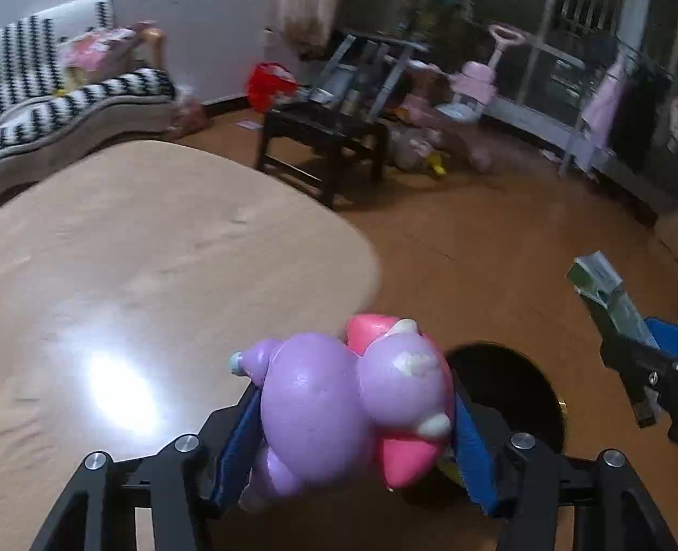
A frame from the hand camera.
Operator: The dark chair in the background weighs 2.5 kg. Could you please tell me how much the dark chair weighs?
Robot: 2.5 kg
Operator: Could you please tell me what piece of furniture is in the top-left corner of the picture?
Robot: A striped sofa
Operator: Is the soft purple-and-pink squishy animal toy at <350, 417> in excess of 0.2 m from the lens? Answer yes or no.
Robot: No.
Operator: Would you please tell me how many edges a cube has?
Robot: A cube has twelve edges.
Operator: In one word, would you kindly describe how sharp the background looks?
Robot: Blurry
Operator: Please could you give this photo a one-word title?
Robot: Grasp
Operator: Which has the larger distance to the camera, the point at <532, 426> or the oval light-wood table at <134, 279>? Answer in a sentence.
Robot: The point at <532, 426> sits farther back.
